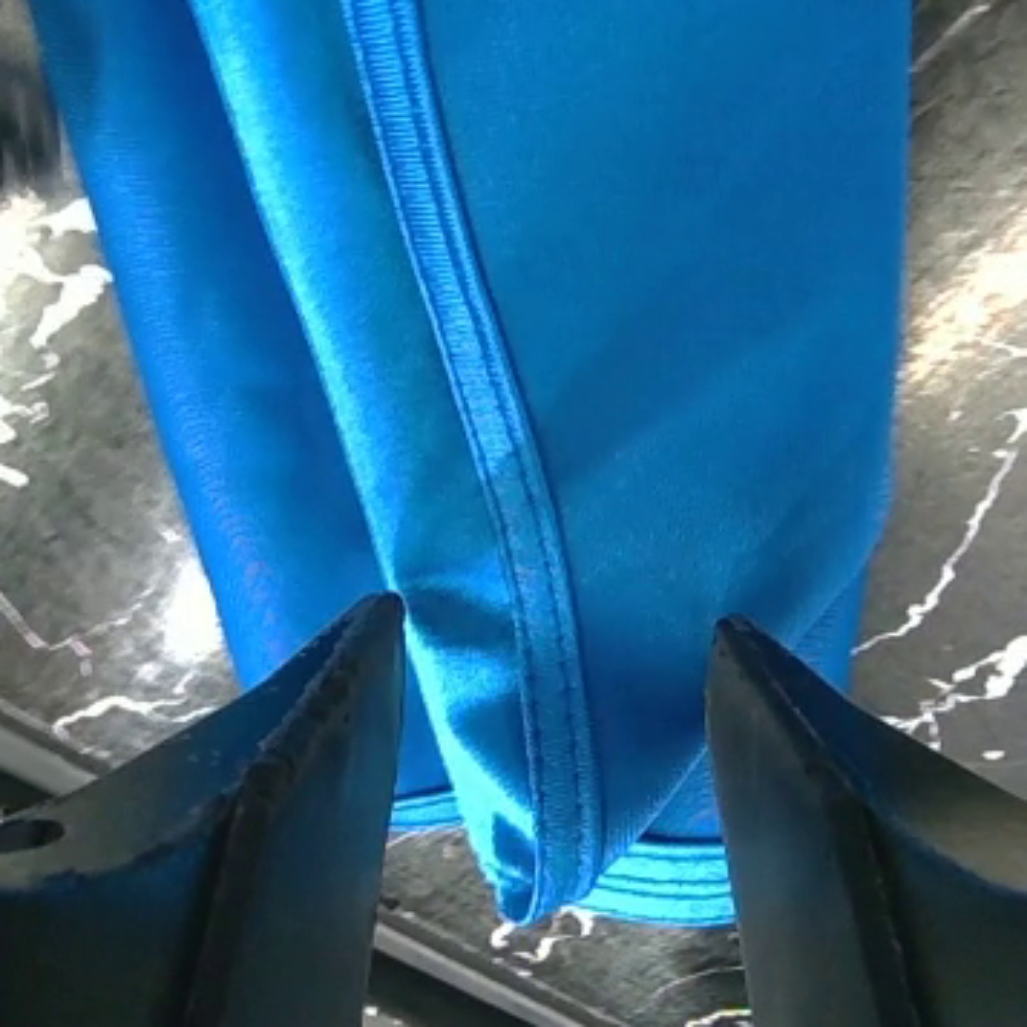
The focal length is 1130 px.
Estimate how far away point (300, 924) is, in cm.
9.7
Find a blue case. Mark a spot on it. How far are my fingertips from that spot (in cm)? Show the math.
Where the fingertips would meet: pixel (541, 634), depth ≈ 14.9 cm
Blue case: pixel (481, 102), depth ≈ 10.8 cm
Ahead = object depth - fingertip depth = 10.8 - 14.9 = -4.1 cm
Right of the fingertips ≈ -0.5 cm
Down from the fingertips ≈ -5.6 cm
Distance = √(ahead² + right² + down²) = √((-4.1)² + (-0.5)² + (-5.6)²) = 7.0 cm
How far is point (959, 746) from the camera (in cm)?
18.3
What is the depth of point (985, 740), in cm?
18.1
